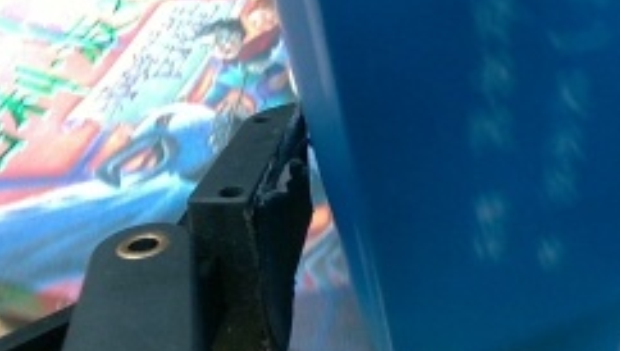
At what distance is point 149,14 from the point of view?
0.237m

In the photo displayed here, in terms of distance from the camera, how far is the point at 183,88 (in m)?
0.209

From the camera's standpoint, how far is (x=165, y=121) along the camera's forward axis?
0.650ft

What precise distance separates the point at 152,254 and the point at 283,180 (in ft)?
0.077

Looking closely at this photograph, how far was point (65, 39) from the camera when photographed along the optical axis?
0.228m

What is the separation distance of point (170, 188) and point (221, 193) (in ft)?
0.321

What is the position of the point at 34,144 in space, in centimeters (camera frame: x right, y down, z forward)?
(-8.7, -1.0, 19.4)

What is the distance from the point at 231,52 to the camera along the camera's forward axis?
0.728 ft

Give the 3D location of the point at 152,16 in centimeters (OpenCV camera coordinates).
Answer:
(-6.2, -6.4, 23.5)

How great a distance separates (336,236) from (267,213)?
0.073 meters

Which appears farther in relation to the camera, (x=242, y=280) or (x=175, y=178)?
(x=175, y=178)

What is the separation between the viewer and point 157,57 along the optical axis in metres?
0.221

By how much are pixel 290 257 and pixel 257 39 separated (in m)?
0.148

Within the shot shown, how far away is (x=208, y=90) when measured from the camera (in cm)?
20.8

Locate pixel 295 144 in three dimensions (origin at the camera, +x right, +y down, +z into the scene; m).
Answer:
(-0.002, -0.006, 0.102)

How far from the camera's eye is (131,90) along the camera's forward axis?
8.25 inches

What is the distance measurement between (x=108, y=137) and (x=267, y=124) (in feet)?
0.351

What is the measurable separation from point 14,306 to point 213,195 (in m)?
0.105

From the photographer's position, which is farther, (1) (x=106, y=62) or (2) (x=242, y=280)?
(1) (x=106, y=62)

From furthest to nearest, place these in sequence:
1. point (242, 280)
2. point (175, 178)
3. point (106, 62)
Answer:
point (106, 62) > point (175, 178) > point (242, 280)

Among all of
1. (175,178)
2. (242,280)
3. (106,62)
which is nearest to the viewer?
(242,280)

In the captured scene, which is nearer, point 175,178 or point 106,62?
point 175,178

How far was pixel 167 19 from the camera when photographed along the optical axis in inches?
9.25
